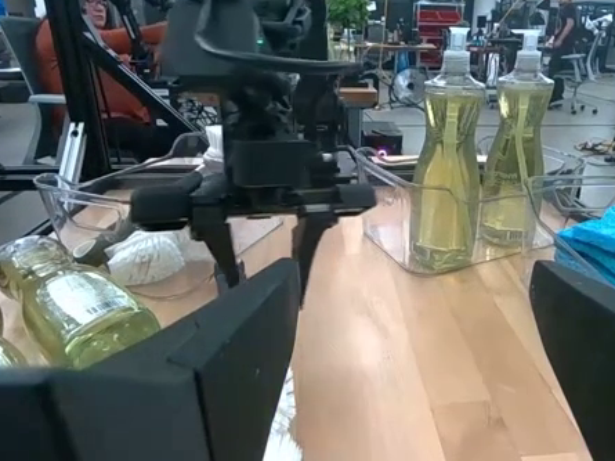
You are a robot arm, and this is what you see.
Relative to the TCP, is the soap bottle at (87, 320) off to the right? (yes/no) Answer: no
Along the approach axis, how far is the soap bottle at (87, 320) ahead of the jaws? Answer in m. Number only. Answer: 0.152
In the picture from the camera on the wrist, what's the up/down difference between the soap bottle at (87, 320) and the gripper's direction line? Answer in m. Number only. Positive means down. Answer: 0.112
